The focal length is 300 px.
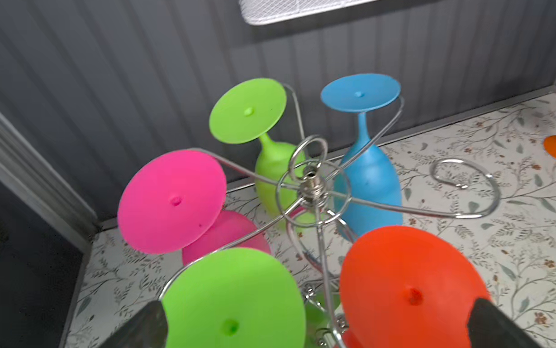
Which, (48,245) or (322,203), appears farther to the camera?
(48,245)

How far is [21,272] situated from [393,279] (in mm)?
625

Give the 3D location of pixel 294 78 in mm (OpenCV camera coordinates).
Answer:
(35, -175, 579)

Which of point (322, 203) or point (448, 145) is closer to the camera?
point (322, 203)

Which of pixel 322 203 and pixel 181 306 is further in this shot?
pixel 322 203

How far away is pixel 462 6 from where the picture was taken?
0.527 metres

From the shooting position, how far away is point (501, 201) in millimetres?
529

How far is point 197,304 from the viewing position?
0.169 meters

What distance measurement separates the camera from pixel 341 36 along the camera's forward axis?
1.752ft

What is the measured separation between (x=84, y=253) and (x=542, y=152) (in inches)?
38.73

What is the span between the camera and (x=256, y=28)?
1.647 ft

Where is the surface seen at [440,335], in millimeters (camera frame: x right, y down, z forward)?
(75, 68, 137)

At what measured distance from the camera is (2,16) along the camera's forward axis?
0.445m

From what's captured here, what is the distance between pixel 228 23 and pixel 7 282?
501mm

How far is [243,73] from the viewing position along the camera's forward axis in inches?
21.86

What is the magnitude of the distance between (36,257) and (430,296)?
664 mm

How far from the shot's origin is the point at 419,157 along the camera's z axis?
0.635m
